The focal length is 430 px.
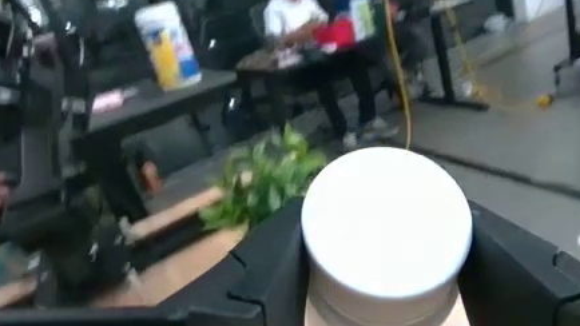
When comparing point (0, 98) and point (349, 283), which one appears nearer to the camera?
point (349, 283)

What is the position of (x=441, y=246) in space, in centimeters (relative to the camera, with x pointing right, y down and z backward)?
(2.7, 1.5, -7.5)

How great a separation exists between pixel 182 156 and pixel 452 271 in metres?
3.83

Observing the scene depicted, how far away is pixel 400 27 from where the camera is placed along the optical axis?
2.90 m

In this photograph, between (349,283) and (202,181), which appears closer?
(349,283)

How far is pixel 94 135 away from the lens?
1.11m

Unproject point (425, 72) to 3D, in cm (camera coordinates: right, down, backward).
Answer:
(124.2, -82.2, -380.1)

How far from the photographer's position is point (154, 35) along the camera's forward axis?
1194mm

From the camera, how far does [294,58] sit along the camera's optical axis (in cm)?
255.5

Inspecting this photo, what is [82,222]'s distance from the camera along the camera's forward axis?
62.2 centimetres

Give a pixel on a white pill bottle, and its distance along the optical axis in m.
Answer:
(385, 249), 0.075 m

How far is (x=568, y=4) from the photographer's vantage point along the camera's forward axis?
9.726 ft

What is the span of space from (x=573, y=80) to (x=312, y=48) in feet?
6.96

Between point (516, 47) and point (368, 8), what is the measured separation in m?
2.42

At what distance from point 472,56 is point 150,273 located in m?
4.25

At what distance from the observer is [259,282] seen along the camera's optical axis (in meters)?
0.07

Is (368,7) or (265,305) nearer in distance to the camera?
(265,305)

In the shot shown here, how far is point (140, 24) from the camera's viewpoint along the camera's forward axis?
119.5 centimetres
